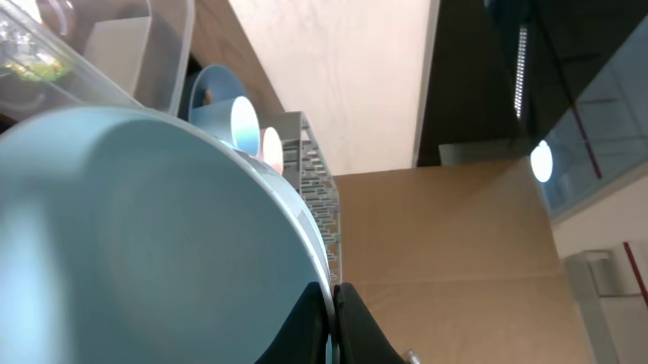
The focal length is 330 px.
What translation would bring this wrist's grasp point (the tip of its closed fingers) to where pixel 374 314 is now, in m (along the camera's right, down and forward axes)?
(0.158, 0.405, 0.991)

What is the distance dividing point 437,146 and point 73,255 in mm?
1121

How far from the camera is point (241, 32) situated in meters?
0.613

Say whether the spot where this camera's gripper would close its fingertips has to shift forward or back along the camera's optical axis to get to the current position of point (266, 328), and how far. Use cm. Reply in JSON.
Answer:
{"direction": "forward", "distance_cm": 3.4}

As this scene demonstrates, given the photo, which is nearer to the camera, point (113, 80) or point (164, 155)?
point (164, 155)

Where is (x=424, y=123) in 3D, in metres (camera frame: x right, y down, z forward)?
(0.292, -0.175, 0.977)

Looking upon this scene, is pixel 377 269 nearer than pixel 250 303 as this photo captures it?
No

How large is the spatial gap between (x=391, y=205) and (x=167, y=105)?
3.506ft

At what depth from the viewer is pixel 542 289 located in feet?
3.391

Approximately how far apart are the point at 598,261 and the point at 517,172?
80.31 inches

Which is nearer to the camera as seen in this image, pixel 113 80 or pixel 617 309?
pixel 113 80

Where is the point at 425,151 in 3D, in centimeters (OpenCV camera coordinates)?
(34.6, -11.1, 115.0)

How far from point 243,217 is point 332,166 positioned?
108.6cm

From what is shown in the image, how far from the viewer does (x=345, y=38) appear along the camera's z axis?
2.145 feet

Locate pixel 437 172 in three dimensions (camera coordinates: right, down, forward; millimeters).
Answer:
(420, -39, 1242)

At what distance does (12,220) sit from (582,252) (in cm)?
329.6

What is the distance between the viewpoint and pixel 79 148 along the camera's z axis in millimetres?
103

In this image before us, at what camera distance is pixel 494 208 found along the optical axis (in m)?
1.154

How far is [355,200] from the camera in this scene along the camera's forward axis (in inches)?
49.52

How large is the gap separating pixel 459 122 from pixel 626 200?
5.993ft

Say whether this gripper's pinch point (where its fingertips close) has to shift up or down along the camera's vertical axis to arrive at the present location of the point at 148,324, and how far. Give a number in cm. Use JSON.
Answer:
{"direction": "down", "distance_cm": 2.5}

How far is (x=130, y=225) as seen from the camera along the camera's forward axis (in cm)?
12.7

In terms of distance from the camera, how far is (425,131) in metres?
1.023

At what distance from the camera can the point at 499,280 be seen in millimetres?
1066

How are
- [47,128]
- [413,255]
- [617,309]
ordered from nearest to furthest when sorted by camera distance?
[47,128] → [413,255] → [617,309]

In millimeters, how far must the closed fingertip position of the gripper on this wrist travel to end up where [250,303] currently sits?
47

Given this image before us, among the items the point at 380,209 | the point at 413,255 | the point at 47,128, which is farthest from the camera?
the point at 380,209
